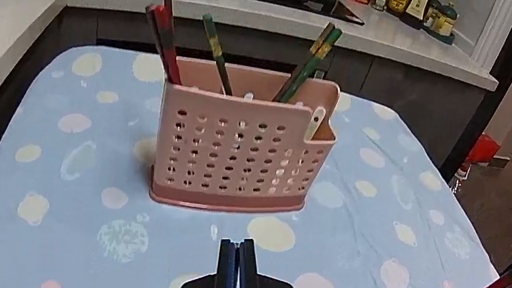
1. Hey, how would you shift the blue dotted cloth at (62, 250) so it ends up where the pink utensil holder at (228, 152) is? Use the camera's left/right, up/down and forward/back. Answer in cm. Use signs: + is right and up and forward. Format: JSON
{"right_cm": 16, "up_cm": 9, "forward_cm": 5}
2. Does the pink utensil holder at (228, 152) measure narrower than 10 centimeters? Format: JSON
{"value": false}
